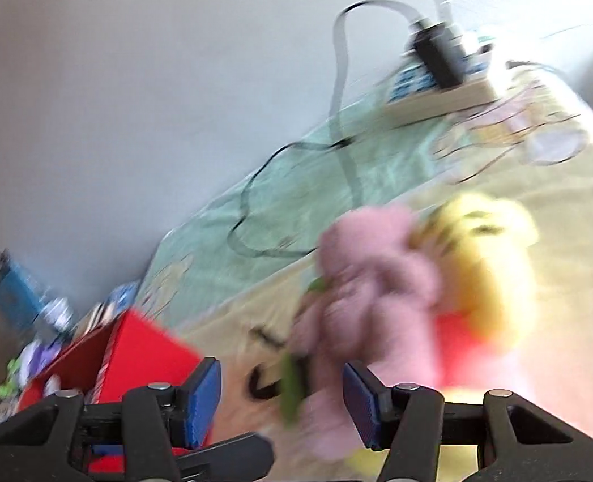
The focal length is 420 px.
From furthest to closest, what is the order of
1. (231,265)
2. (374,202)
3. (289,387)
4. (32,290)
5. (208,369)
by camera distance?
1. (32,290)
2. (231,265)
3. (374,202)
4. (289,387)
5. (208,369)

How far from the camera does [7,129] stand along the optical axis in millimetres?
722

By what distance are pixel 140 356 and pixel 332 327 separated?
226mm

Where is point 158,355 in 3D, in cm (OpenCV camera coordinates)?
(-13.6, 11.3, 38.9)

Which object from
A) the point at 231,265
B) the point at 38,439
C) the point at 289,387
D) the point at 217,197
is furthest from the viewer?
the point at 217,197

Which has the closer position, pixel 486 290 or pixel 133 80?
pixel 486 290

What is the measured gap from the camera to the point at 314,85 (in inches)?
25.89

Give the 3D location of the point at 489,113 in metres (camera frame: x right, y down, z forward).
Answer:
(0.214, -0.143, 0.418)

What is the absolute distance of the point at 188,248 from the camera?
756 millimetres

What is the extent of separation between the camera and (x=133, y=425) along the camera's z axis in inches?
2.83

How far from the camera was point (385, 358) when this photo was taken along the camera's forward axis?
0.193m

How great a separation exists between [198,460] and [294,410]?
0.501ft

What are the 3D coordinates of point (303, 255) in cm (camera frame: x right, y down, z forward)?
(0.8, 1.6, 49.2)

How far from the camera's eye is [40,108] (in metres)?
0.694

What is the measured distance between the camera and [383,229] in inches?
10.16

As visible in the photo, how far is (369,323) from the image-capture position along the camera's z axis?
21.5 centimetres

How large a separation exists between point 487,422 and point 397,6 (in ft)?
2.069

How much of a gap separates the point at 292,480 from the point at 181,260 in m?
0.515

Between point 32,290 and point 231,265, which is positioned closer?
point 231,265

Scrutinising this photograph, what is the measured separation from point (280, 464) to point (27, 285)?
97.6 centimetres

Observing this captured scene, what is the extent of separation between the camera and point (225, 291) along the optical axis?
564 mm

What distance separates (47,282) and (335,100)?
0.925 metres

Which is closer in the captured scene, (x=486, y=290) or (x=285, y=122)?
(x=486, y=290)
